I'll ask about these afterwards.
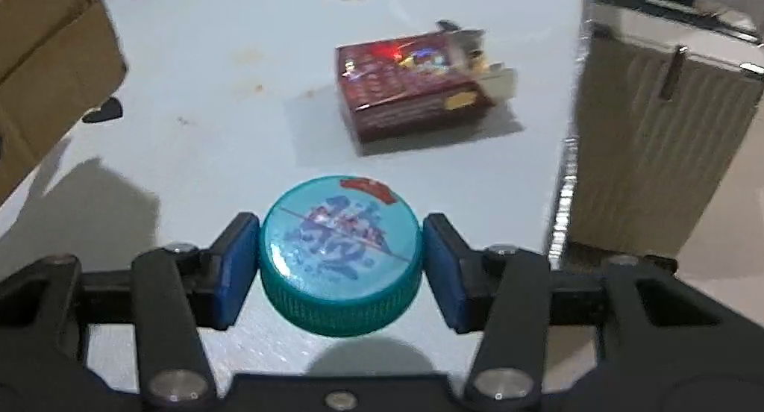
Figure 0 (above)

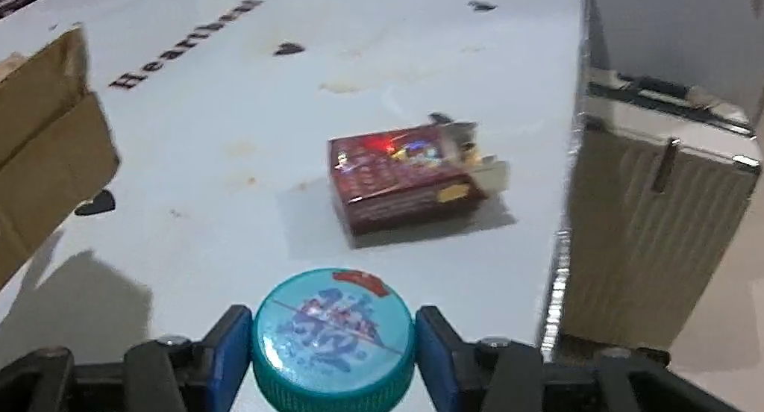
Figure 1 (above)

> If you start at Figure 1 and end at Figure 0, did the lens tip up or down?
down
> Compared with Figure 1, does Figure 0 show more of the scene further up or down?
down
